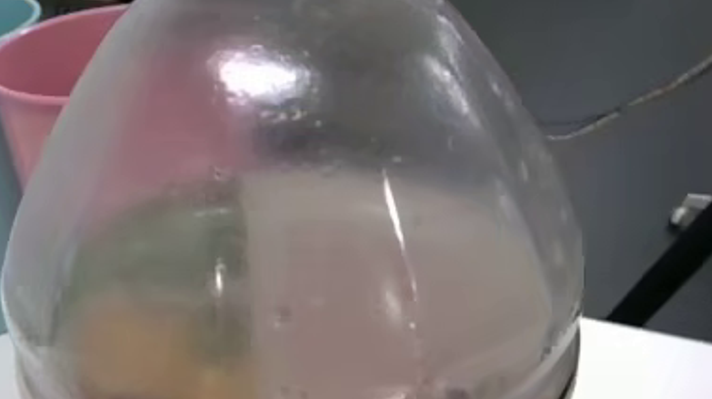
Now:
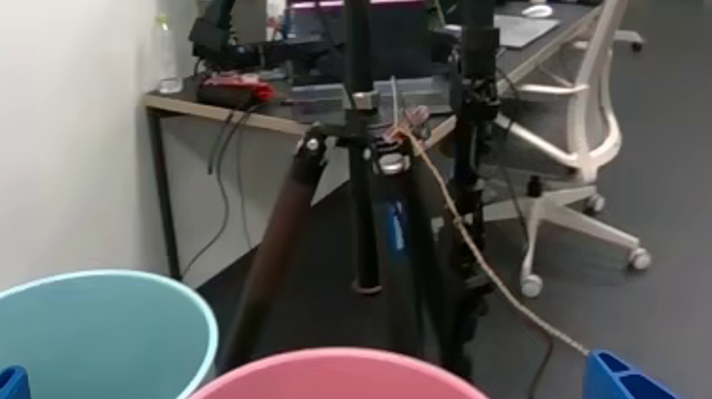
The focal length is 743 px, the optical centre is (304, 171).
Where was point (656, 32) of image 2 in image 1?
out of view
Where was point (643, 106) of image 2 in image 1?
out of view
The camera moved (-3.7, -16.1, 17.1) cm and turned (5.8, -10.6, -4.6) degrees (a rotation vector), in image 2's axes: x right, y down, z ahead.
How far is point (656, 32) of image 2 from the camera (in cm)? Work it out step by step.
In image 1: out of view, so can't triangulate
Estimated depth ≈ 500.8 cm
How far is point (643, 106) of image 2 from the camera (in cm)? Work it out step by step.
In image 1: out of view, so can't triangulate
Estimated depth ≈ 370.1 cm
